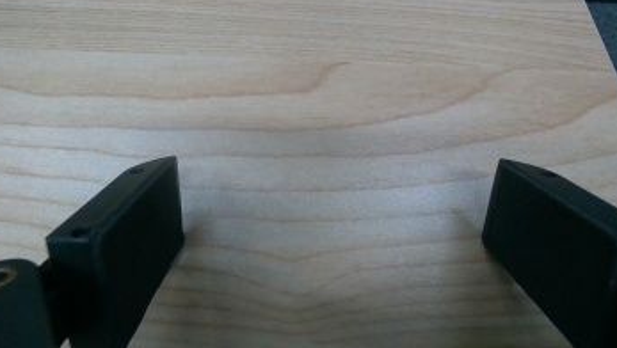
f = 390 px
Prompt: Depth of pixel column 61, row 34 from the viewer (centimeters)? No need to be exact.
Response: 14 cm from the camera.

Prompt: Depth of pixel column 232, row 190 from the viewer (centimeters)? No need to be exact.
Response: Depth: 12 cm.

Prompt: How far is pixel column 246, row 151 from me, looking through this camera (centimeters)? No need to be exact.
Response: It's roughly 12 cm from the lens.

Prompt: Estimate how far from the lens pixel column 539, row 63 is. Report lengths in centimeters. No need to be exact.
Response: Maybe 14 cm.

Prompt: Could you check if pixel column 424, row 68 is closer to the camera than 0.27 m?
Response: Yes

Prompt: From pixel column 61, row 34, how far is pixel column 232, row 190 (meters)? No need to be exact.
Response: Roughly 0.10 m.

